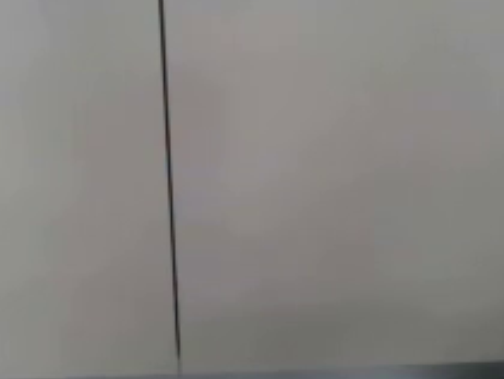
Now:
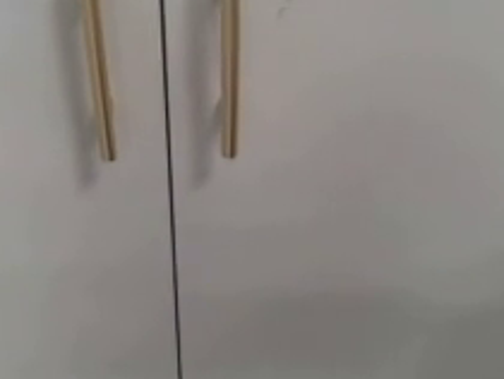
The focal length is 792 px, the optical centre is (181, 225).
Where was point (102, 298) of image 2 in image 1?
[79, 148]
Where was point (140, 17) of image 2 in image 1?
out of view
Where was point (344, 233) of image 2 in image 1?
[369, 56]
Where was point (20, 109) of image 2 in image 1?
out of view
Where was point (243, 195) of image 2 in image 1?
out of view
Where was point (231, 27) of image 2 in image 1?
out of view
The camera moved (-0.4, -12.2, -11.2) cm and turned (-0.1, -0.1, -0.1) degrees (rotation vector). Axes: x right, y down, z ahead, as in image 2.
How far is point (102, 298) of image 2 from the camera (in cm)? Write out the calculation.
In image 1: (79, 148)
Lens distortion: small
Without the rotation = (79, 148) rotated by (0.1, 0.1, 0.1) degrees = (81, 146)
Parallax in y = 146 - 298 = -152 px
Pixels from centre = 146 - 225 = -79 px
Depth = (focal length × move down - pixels from centre × move ahead) / parallax = (792 × (-12.2) - (-79) × (-11.2)) / (-152) = (-9662.4 - 884.8) / (-152) = -10547.2 / (-152) = 69.4 cm
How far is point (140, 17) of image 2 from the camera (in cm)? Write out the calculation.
In image 1: out of view, so can't triangulate
Estimated depth ≈ 49.7 cm
